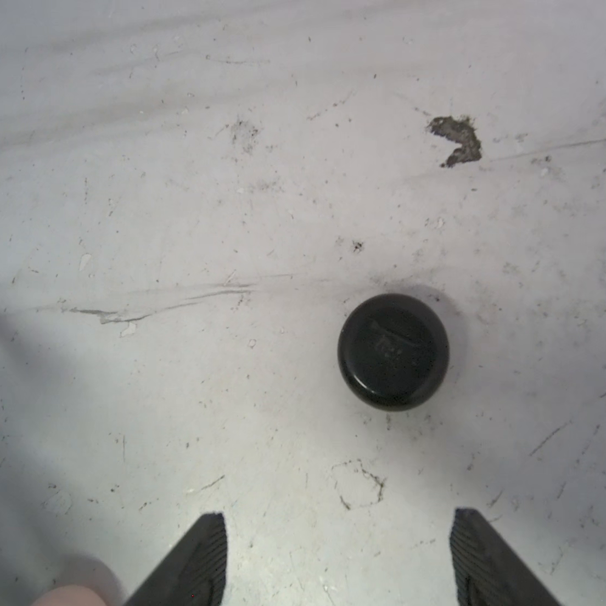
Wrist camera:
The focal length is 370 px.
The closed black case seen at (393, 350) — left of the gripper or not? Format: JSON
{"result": false}
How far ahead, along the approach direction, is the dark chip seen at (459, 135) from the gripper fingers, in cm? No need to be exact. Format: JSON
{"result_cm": 15}
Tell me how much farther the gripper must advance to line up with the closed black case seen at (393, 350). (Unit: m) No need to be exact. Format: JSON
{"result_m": 0.07}
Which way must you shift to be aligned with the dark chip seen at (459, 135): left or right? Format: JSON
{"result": "right"}
